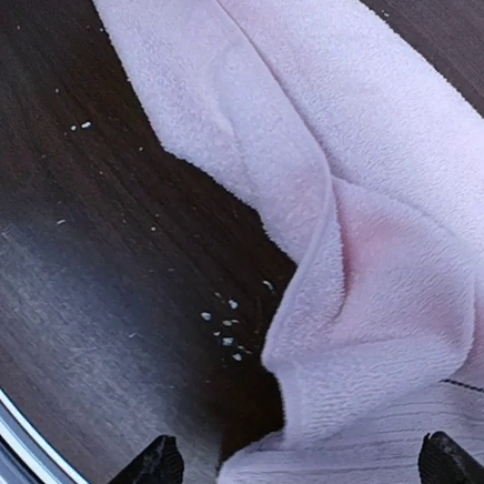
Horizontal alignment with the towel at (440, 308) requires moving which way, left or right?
right
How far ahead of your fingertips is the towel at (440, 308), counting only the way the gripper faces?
6.6 centimeters
